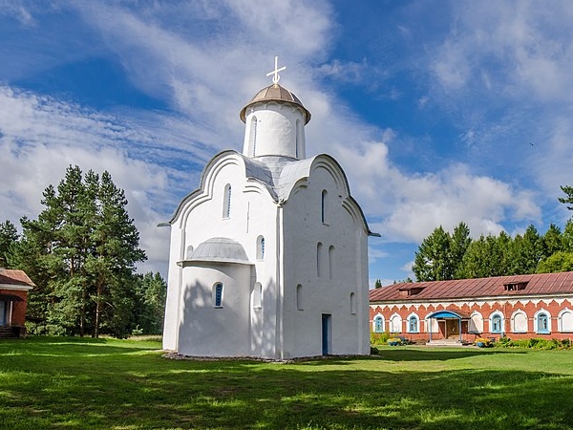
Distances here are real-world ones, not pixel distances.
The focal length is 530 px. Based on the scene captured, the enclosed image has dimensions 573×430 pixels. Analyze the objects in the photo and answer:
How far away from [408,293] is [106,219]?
24479 mm

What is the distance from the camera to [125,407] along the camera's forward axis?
8.51 metres

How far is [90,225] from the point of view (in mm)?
39880

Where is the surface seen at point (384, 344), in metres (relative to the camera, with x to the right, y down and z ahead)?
(7.30, 9.63, 39.26)

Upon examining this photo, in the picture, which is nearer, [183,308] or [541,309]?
[183,308]

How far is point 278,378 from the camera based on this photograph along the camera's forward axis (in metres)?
13.1

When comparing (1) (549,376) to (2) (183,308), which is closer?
(1) (549,376)

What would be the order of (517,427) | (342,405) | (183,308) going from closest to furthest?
(517,427) < (342,405) < (183,308)

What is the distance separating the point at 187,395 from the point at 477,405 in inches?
204

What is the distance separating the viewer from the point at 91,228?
131 feet

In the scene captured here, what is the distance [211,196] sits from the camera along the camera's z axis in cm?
2255

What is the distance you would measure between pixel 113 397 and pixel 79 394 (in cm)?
64

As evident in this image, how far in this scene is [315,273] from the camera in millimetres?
20938

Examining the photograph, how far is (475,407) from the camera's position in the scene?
8560mm

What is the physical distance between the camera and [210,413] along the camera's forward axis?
323 inches

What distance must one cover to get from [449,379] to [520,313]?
90.4 ft

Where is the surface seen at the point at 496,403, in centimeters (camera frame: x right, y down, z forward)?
(354, 318, 881)

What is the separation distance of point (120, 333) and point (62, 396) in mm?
33726

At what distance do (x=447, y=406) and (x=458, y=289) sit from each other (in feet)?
114

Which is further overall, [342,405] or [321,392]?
[321,392]

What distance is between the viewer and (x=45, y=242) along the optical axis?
4262 cm

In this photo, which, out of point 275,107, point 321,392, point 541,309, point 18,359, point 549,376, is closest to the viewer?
point 321,392

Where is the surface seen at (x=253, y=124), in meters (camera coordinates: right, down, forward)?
(-1.51, -4.17, 24.61)
